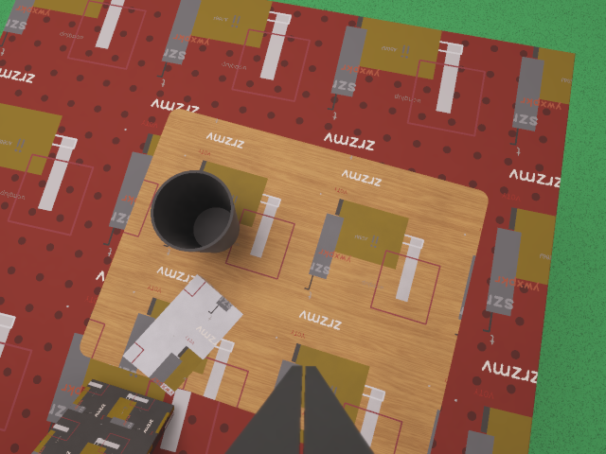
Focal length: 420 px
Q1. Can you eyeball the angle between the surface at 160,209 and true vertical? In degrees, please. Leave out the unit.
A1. 7

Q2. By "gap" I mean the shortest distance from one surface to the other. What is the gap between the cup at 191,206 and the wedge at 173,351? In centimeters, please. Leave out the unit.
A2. 2.8

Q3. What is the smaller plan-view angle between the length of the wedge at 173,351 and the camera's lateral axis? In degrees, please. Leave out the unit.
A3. 49

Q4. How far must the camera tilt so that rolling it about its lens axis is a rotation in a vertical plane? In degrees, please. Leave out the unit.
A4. 78

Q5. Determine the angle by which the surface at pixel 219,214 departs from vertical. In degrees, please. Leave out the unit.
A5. 89

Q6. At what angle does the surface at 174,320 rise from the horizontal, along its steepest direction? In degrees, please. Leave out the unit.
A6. 15

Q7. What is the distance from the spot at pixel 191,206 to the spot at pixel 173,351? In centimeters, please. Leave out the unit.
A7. 17.6

